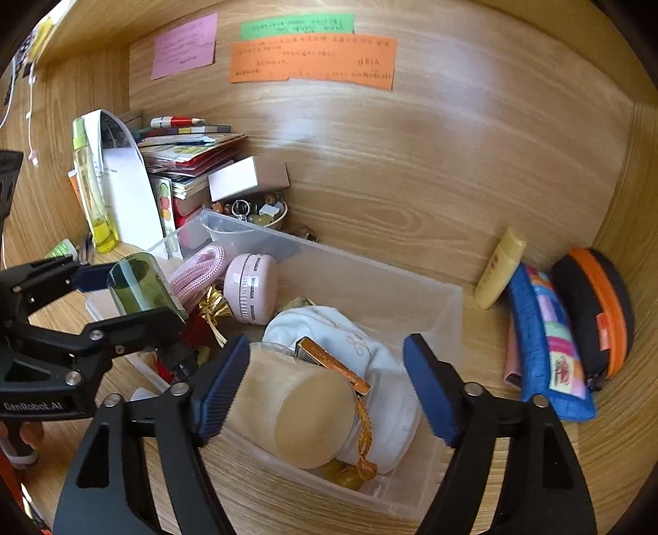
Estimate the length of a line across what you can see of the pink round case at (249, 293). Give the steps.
Actual size ≈ 5.7 cm
Opposite edges: (247, 323), (253, 253)
Size in pixels = √((253 - 247)² + (323 - 253)²) = 70 px
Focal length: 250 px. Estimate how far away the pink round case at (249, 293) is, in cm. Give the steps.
Depth = focal length · actual size / size in pixels = 250 · 5.7 / 70 = 20.4 cm
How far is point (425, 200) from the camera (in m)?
0.272
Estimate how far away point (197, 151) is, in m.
0.226
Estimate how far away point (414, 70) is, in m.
0.187
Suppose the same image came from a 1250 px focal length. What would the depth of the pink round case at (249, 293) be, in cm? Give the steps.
Depth = focal length · actual size / size in pixels = 1250 · 5.7 / 70 = 101.8 cm
